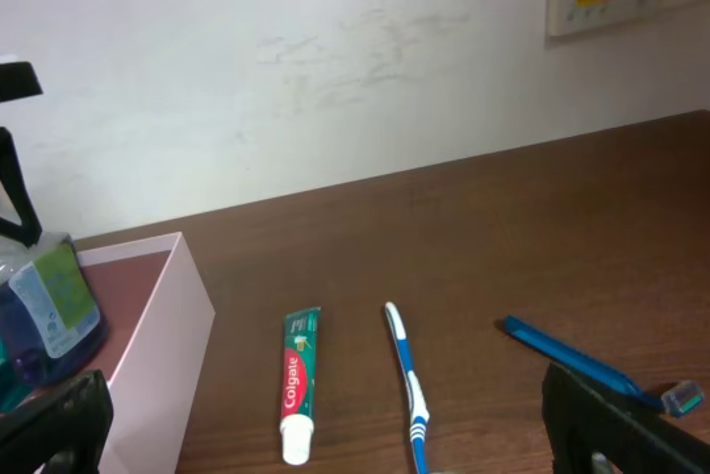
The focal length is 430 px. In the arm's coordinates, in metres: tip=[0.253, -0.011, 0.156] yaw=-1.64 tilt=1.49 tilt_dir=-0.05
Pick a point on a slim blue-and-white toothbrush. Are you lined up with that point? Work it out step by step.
Slim blue-and-white toothbrush: pixel (412, 385)
Spot straight below the gripper: below the picture
Offset right in the picture ≈ 0.033 m
Offset up in the picture ≈ 0.130 m
Picture right, in the arm's axes = (cos(yaw), sin(yaw)) = (cos(-1.64), sin(-1.64)) = (-0.069, -0.998)
Picture up, in the arm's axes = (-sin(yaw), cos(yaw)) = (0.998, -0.069)
Move = offset right · picture right + offset up · picture up = 0.033 · (-0.069, -0.998) + 0.130 · (0.998, -0.069) = (0.127, -0.042) m
Target = tip + move = (0.253, -0.011) + (0.127, -0.042) = (0.380, -0.053) m
Length of the move = √(0.127² + (-0.042)²) = 0.134 m
Lined up (within 0.02 m)? 0.134 ≥ 0.02, so no
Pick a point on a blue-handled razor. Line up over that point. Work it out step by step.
Blue-handled razor: pixel (588, 362)
Spot straight below the gripper: below the picture
Offset right in the picture ≈ 0.148 m
Offset up in the picture ≈ 0.134 m
Picture right, in the arm's axes = (cos(yaw), sin(yaw)) = (cos(-1.64), sin(-1.64)) = (-0.069, -0.998)
Picture up, in the arm's axes = (-sin(yaw), cos(yaw)) = (0.998, -0.069)
Move = offset right · picture right + offset up · picture up = 0.148 · (-0.069, -0.998) + 0.134 · (0.998, -0.069) = (0.124, -0.157) m
Target = tip + move = (0.253, -0.011) + (0.124, -0.157) = (0.377, -0.168) m
Length of the move = √(0.124² + (-0.157)²) = 0.200 m
Already lined up (within 0.02 m)? 0.200 ≥ 0.02, so no
